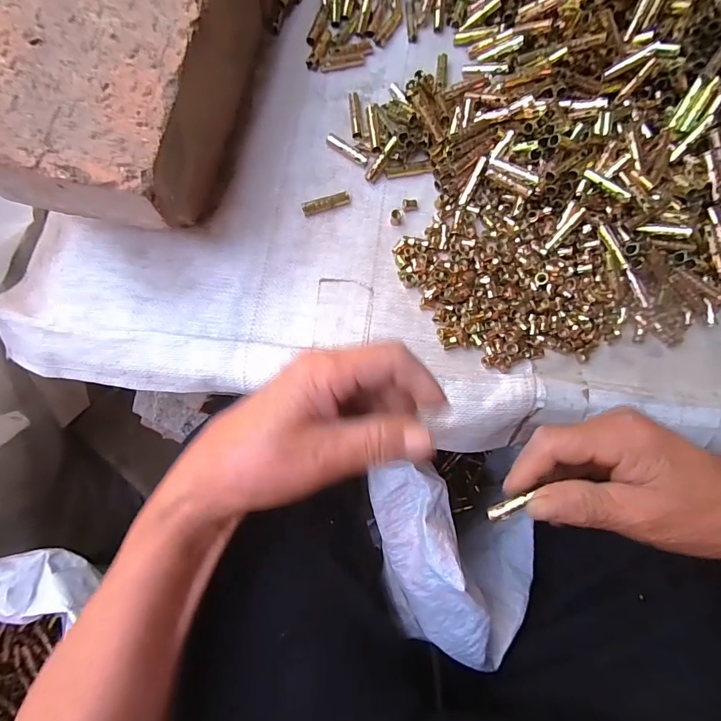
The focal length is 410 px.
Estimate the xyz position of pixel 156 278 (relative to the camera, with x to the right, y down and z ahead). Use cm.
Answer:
(-15.6, -6.3, 31.4)

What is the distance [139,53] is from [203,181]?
0.284 ft

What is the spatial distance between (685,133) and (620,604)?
40.0 cm

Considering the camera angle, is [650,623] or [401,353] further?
[650,623]

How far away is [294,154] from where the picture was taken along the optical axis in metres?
0.350

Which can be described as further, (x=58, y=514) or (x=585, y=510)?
(x=58, y=514)

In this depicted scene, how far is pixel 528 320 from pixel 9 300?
400 mm

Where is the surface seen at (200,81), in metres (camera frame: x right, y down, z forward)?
(-0.103, -0.179, 0.264)

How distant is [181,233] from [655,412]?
15.52 inches

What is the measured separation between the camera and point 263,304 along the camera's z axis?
1.035ft

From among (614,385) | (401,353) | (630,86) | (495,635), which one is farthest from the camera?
(495,635)

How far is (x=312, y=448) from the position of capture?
7.49 inches

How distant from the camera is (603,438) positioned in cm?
21.9

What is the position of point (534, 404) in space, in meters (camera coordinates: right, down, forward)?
(0.131, 0.033, 0.308)

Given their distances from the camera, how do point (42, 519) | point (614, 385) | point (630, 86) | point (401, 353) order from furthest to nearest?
point (42, 519)
point (630, 86)
point (614, 385)
point (401, 353)

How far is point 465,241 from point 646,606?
33.2 centimetres

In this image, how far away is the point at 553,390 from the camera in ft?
1.009

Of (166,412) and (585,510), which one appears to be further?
(166,412)

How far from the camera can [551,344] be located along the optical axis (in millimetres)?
321

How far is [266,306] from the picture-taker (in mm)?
315

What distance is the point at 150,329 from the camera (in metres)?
0.303

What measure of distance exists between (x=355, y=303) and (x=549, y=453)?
17.4 centimetres

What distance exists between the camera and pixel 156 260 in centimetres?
31.7
